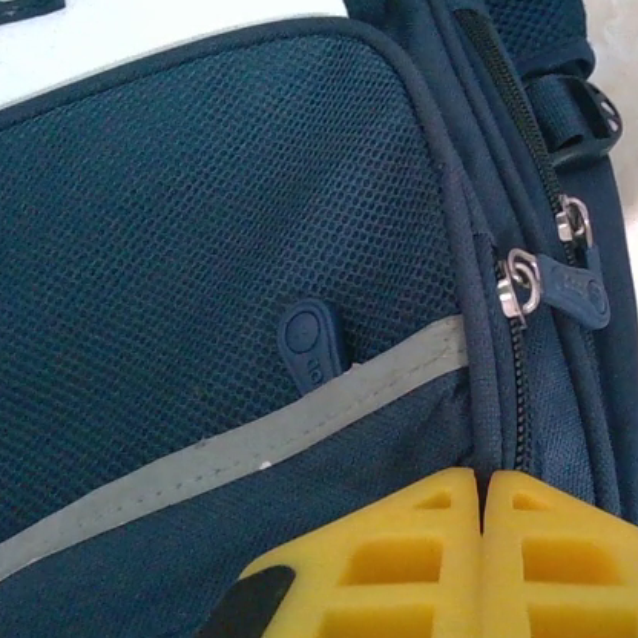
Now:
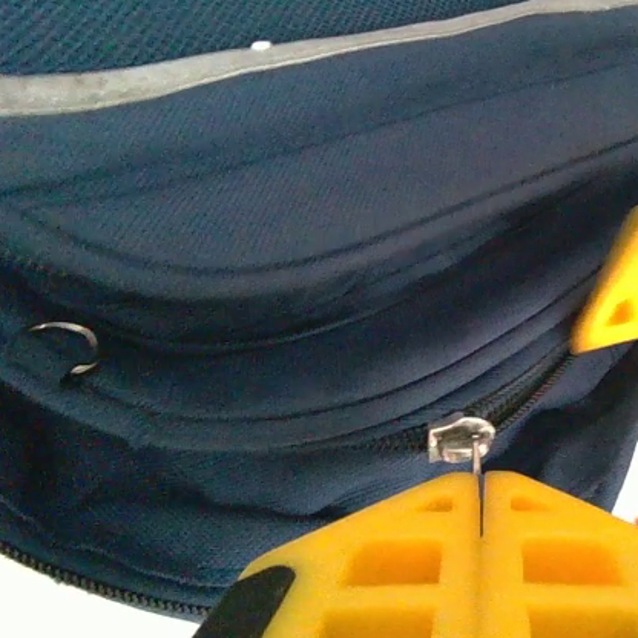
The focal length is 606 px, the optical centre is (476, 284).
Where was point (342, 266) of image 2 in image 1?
out of view
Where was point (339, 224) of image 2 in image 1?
out of view
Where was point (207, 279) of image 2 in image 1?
out of view
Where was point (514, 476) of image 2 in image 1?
on the gripper
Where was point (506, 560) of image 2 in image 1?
on the gripper
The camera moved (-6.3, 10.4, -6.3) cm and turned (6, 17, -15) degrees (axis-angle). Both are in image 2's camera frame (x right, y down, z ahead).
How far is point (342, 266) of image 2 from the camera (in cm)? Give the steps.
Match in image 1: out of view, so can't triangulate
Depth by eye ≈ 12.2 cm
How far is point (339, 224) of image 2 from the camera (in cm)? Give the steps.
Match in image 1: out of view, so can't triangulate
Depth by eye ≈ 12.2 cm
